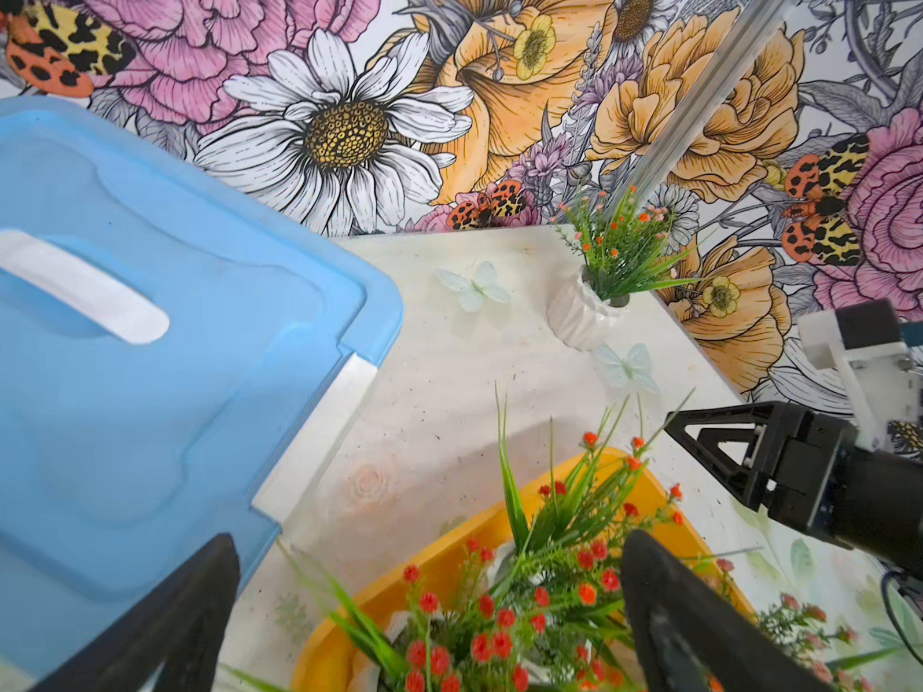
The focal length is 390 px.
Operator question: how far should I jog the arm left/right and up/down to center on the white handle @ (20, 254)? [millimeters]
left: 231 mm; up: 28 mm

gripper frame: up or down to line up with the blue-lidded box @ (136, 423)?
down

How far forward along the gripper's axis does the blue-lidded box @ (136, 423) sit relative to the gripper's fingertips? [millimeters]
87 mm

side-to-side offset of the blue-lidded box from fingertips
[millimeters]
left: 143 mm

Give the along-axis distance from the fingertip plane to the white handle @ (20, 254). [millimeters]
150 mm

